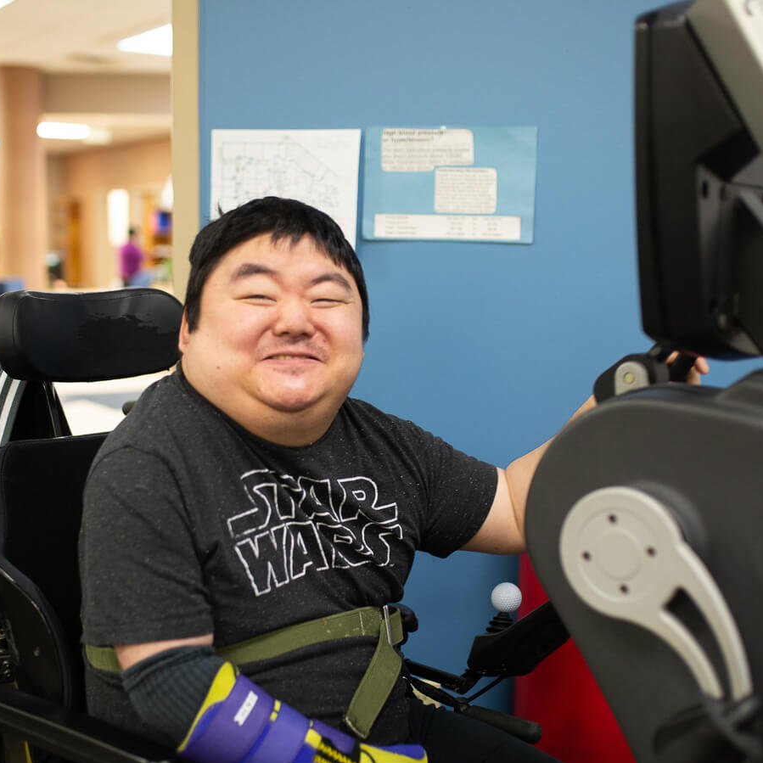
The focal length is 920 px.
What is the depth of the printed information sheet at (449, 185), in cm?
184.2
